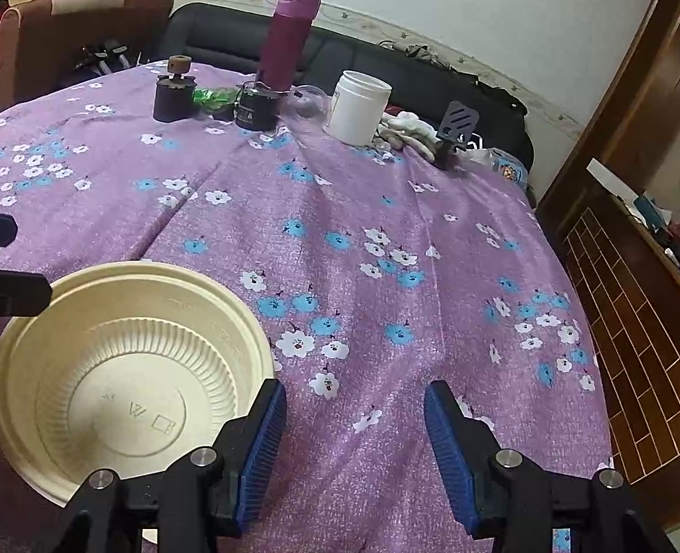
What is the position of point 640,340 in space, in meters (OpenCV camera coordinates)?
(0.780, 0.157, 0.680)

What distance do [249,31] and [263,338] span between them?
1.64 m

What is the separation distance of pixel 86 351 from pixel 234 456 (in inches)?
6.18

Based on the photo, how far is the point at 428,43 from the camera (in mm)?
1414

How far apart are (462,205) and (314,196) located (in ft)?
0.80

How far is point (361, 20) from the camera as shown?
1.40 m

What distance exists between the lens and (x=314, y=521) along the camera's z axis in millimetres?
151

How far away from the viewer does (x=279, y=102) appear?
0.48 metres

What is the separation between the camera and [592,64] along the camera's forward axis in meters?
1.25

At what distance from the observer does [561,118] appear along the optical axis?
1.46 metres

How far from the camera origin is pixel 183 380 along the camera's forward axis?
190 mm

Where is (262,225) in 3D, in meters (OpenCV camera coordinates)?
(-0.071, -0.047, 0.322)

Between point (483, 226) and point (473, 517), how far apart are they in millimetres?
458

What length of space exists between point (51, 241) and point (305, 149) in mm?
335

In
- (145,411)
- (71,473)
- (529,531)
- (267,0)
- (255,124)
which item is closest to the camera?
(529,531)

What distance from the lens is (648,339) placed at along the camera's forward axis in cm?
65.4

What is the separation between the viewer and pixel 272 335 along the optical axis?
241 millimetres

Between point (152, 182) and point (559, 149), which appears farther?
point (559, 149)

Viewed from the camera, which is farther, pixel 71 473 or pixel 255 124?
pixel 255 124

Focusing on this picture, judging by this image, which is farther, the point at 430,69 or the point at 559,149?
the point at 559,149

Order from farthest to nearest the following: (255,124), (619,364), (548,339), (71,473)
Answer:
(619,364) > (255,124) > (548,339) > (71,473)

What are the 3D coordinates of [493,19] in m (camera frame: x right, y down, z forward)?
(0.712, -1.241, 1.271)

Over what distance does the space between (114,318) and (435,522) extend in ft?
0.75
